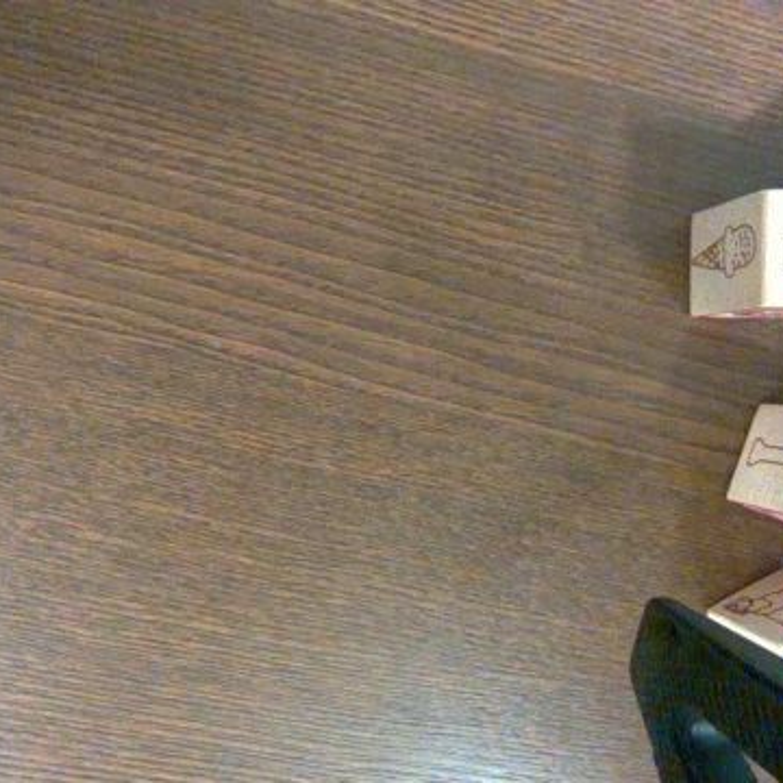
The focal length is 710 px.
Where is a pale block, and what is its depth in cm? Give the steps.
Location: (777, 264)
Opposite edges: (778, 190), (778, 314)
Size in the image = 314 - 190 = 124 px
True size: about 3.2 cm
Depth = focal length * true size / size in the image = 710 * 3.2 / 124 = 18.3 cm
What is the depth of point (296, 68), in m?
0.199
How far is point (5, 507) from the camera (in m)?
0.193
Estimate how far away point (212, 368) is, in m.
0.197
